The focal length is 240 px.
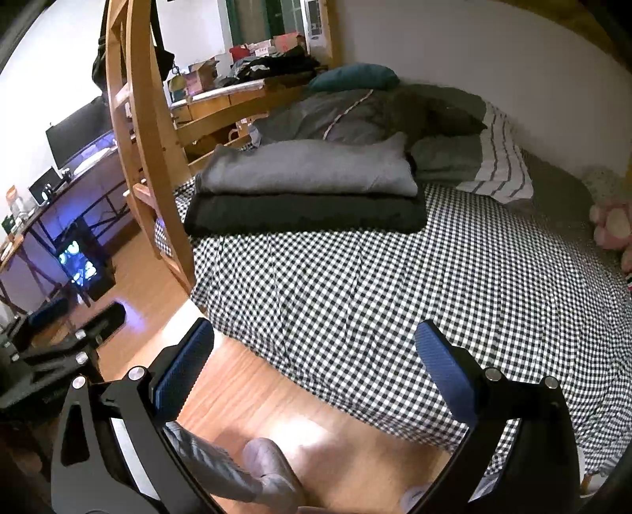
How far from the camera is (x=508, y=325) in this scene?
1.018ft

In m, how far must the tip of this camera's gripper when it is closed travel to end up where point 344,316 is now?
0.276

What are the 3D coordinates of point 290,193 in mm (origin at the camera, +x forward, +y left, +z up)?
(490, 49, 134)

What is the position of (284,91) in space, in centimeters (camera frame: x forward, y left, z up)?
(92.4, 13.9, 76.2)

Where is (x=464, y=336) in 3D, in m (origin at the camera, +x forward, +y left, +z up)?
(0.323, -0.238, -0.123)

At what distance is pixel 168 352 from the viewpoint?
0.284 ft

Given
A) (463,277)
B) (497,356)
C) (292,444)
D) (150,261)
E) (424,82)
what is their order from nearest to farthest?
(497,356)
(463,277)
(292,444)
(424,82)
(150,261)

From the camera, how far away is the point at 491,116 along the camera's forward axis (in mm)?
749

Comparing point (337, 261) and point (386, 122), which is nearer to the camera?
point (337, 261)

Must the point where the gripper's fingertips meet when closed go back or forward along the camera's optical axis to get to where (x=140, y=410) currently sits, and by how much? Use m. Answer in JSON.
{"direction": "back", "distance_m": 0.077}

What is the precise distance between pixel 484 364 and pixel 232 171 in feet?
1.978

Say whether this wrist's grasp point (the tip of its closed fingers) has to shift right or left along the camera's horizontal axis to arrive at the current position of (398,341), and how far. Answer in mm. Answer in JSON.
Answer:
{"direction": "right", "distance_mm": 129}

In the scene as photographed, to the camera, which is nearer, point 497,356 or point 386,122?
point 497,356

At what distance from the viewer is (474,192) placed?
589 millimetres

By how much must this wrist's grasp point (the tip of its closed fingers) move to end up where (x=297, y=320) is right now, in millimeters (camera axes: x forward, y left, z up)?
(296, 32, -71)

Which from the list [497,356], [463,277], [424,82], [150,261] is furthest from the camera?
[150,261]

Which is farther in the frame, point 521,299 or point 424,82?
point 424,82

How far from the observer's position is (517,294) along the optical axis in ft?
1.148

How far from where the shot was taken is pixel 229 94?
109.9 centimetres

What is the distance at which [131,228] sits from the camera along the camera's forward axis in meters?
1.710

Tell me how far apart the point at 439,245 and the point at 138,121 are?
642mm

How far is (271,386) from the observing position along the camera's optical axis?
0.773 metres

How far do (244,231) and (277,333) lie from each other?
0.774 feet

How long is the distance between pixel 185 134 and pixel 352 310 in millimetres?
764

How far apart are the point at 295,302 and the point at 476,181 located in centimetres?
59.4

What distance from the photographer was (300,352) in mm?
415

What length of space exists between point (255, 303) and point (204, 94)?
56.55 inches
